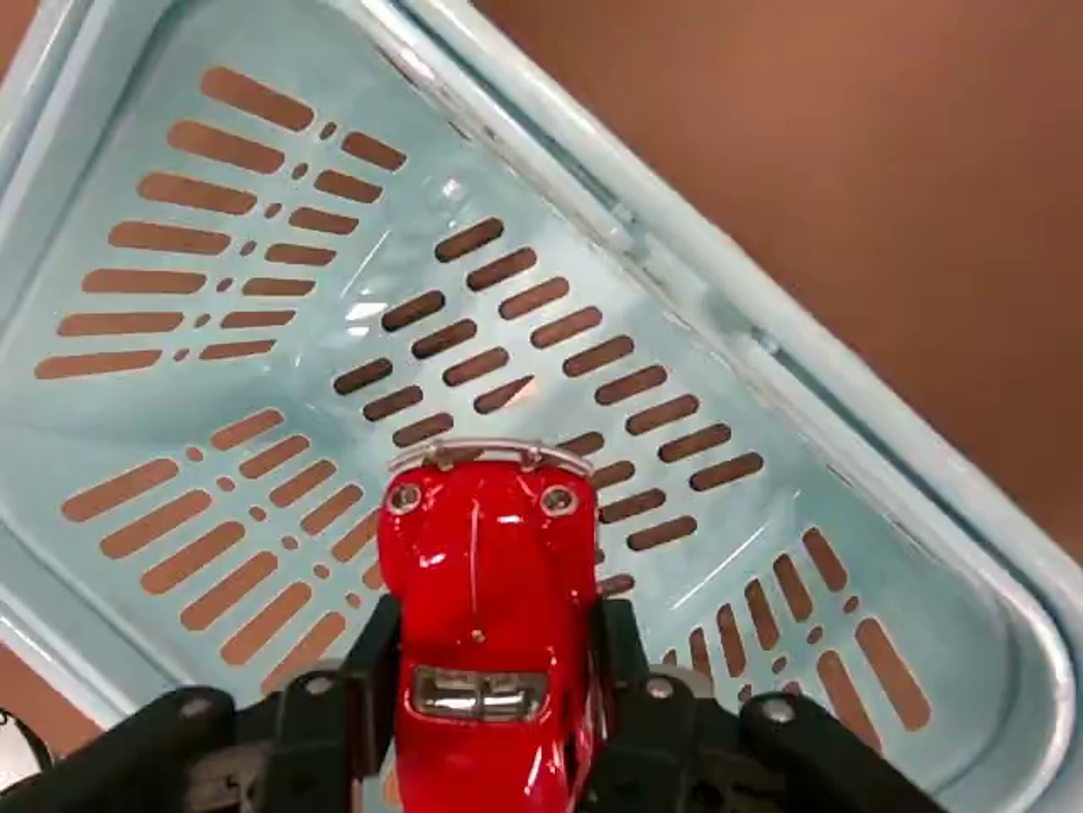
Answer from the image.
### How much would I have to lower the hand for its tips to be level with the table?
7.5 inches.

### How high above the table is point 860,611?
3.6 inches.

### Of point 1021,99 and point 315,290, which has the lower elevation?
Point 1021,99.

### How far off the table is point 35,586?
6.7 inches.

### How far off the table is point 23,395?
5.9 inches.

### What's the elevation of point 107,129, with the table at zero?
6.5 inches.

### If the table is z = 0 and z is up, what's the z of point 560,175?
7.0 inches.

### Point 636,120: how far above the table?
0.0 inches.

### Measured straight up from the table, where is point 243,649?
5.5 inches.

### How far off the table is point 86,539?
5.9 inches.

